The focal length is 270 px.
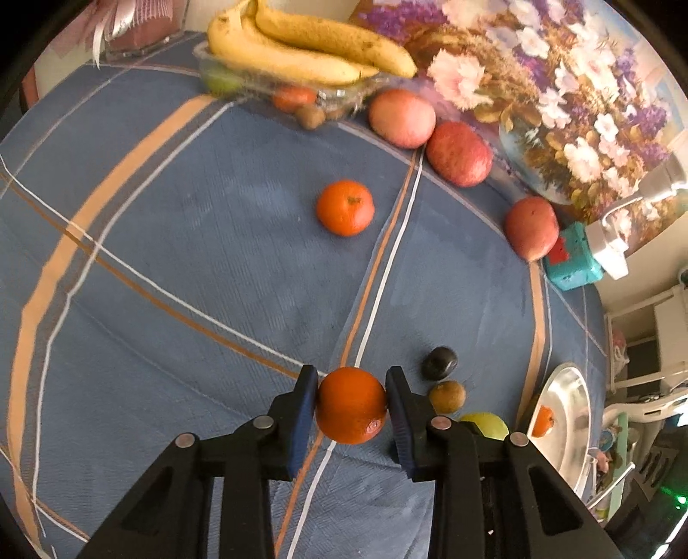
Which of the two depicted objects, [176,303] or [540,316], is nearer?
[176,303]

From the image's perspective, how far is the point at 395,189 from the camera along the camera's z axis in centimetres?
21.8

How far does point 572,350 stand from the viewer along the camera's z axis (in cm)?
28.4

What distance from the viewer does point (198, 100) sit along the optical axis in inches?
6.67

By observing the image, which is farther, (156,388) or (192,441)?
(156,388)

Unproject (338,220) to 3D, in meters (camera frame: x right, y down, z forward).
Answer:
(-0.006, -0.053, 0.167)

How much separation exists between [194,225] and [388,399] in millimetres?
154

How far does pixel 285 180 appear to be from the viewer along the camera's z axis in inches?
7.08

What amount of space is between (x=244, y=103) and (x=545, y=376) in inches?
17.06

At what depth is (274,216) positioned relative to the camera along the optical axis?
16.9cm

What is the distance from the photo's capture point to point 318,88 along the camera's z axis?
15.9 cm

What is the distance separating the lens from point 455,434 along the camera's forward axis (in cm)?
6.8

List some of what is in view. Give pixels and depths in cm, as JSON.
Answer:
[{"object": "orange", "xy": [351, 404], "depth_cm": 10.0}]

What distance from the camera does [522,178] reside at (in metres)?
0.28

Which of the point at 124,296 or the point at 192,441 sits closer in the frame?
the point at 192,441

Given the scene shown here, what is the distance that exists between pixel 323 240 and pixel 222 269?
71 mm

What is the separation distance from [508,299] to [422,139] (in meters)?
0.19

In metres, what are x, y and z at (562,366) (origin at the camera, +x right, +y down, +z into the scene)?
(0.237, 0.071, 0.215)
